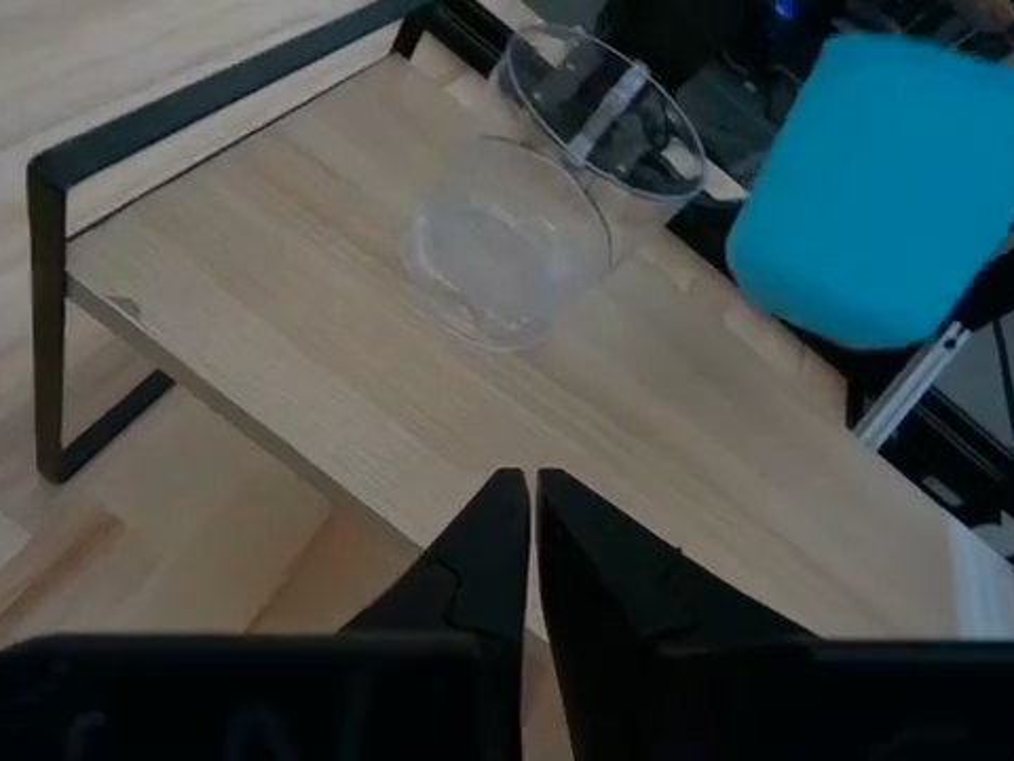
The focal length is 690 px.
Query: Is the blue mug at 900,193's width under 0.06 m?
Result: No.
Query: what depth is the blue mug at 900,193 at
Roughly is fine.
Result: Around 0.22 m.
